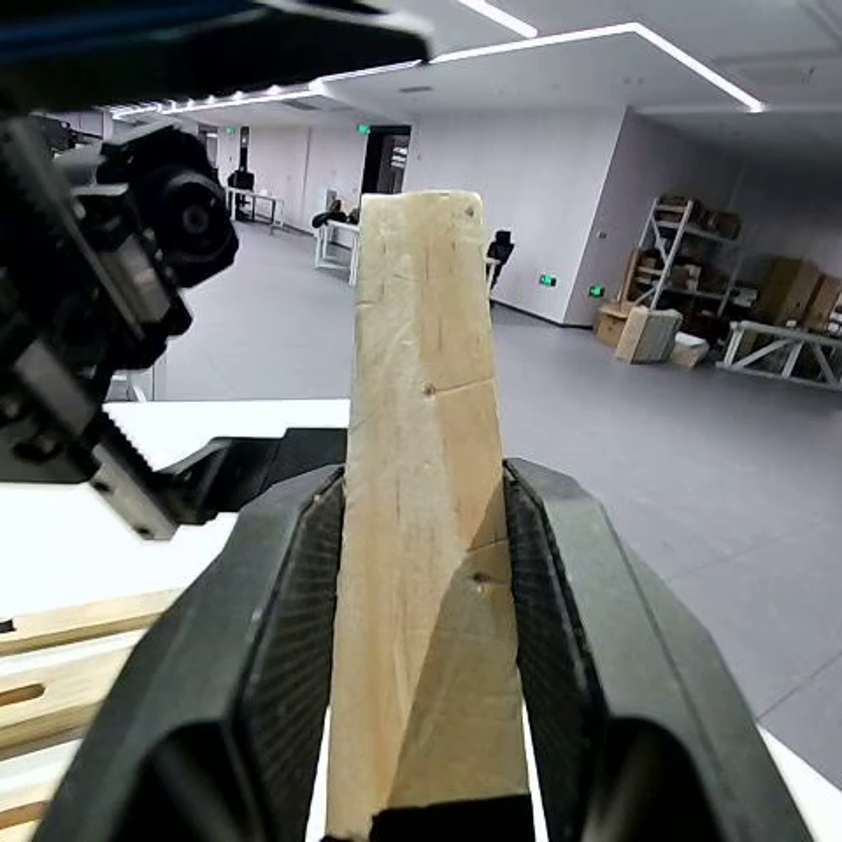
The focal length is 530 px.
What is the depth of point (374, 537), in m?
0.094
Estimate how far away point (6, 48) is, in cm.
9.3
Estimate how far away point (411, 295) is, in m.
0.114
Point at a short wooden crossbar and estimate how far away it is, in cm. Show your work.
Location: (425, 441)
Edge pixels: (427, 192), (427, 804)
Apparent size = 804 − 192 = 612 px
True size ≈ 12.0 cm
Depth = focal length × true size ÷ apparent size = 530 × 12.0 ÷ 612 = 10.4 cm
